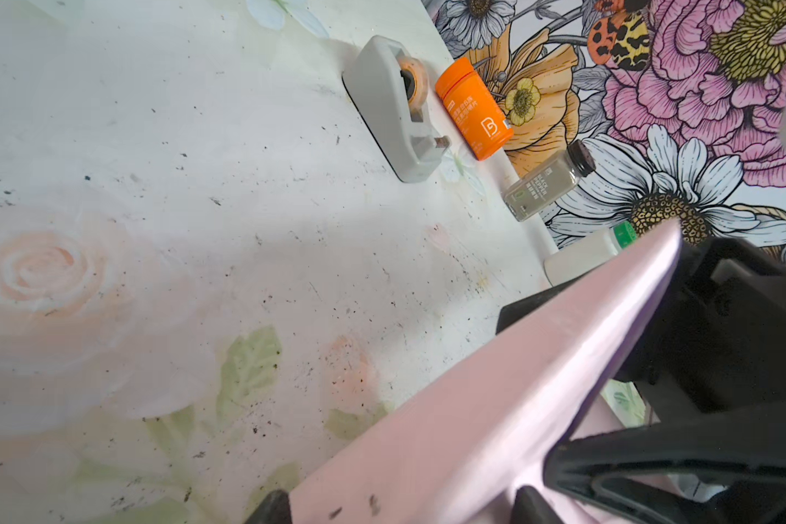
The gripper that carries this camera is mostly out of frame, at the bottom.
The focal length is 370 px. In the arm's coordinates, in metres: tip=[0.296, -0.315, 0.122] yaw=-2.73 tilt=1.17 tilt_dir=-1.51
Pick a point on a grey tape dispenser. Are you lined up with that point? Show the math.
Grey tape dispenser: at (394, 109)
Spot straight below the gripper: (400, 515)
Offset right in the image ~ 0.051 m
Offset up in the image ~ 0.312 m
Image right, in the arm's axes = (cos(yaw), sin(yaw)) = (cos(-2.73), sin(-2.73)) = (-0.916, -0.400)
Image up, in the arm's axes = (-sin(yaw), cos(yaw)) = (0.400, -0.916)
Move = offset right * image right + offset up * image up = 0.051 * (-0.916, -0.400) + 0.312 * (0.400, -0.916) = (0.078, -0.306) m
Target = tip + move = (0.296, -0.315) + (0.078, -0.306) = (0.374, -0.621) m
Length of the move = sqrt(0.078**2 + (-0.306)**2) = 0.316 m
Lined up (within 0.02 m)? 0.316 >= 0.02, so no
